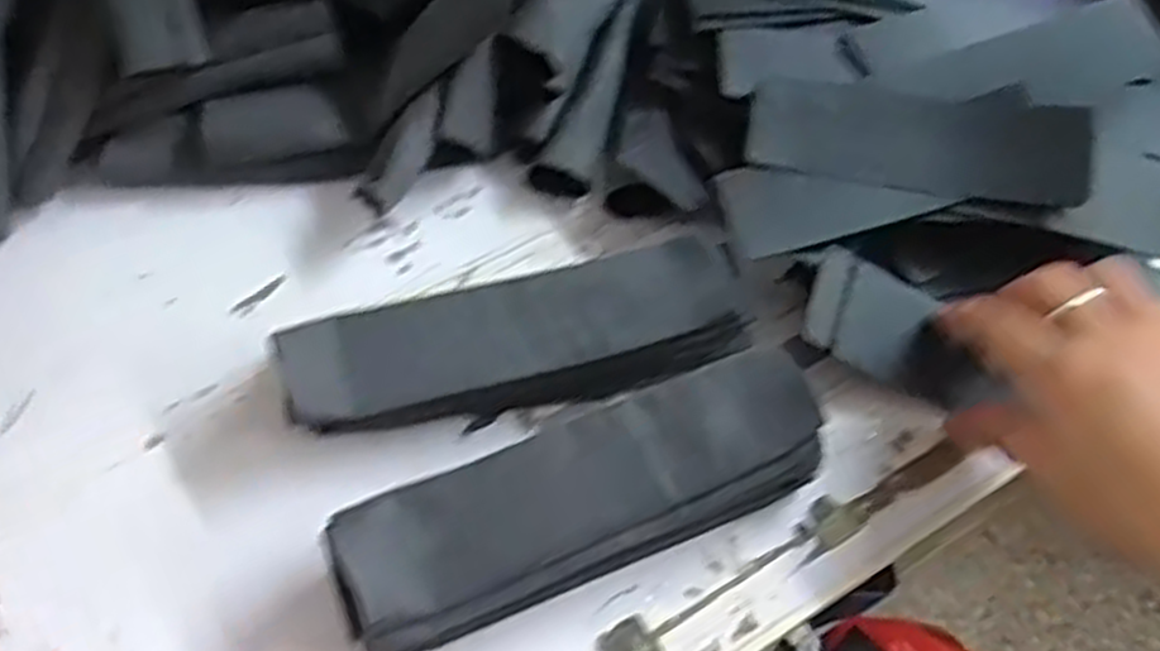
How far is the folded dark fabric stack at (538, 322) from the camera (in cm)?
42.7
